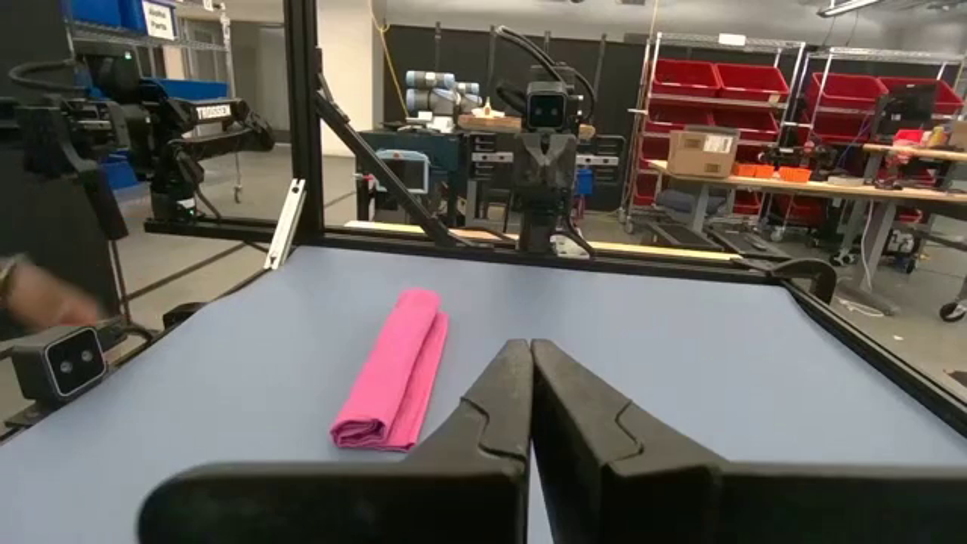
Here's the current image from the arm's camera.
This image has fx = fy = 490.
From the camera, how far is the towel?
351 mm

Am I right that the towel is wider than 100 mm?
no

